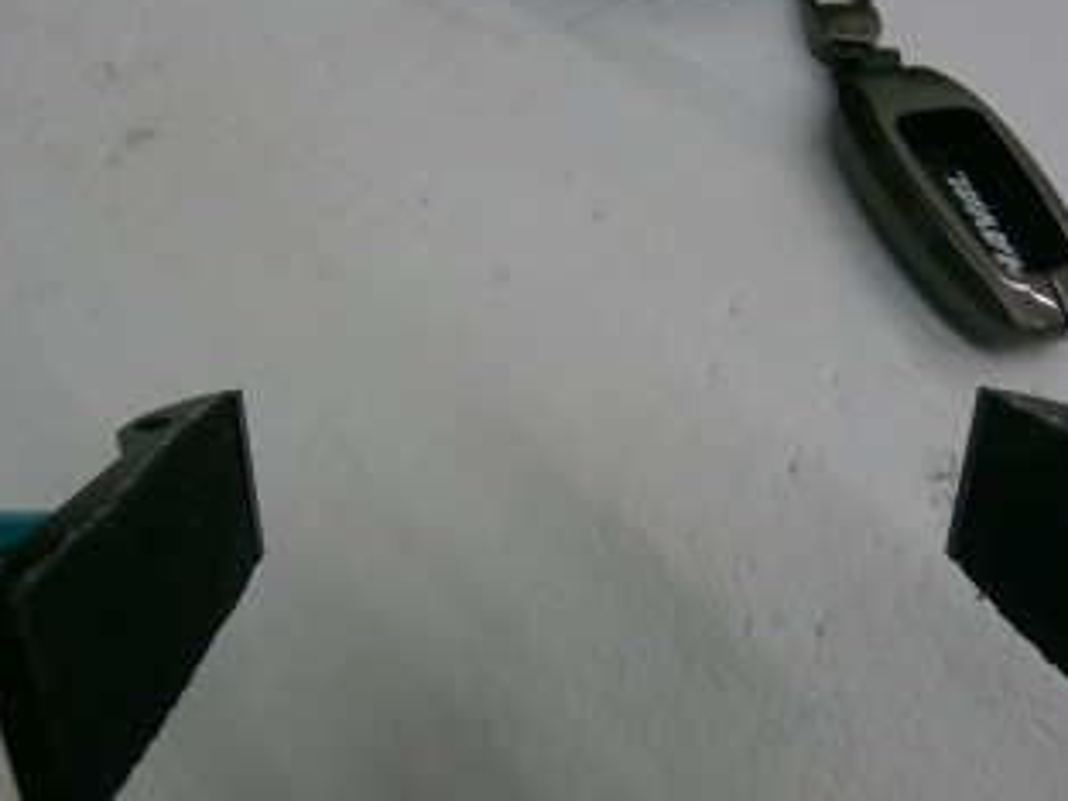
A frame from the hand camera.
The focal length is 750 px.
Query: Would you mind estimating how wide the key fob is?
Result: 0.039 m
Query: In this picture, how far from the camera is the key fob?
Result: 0.186 m
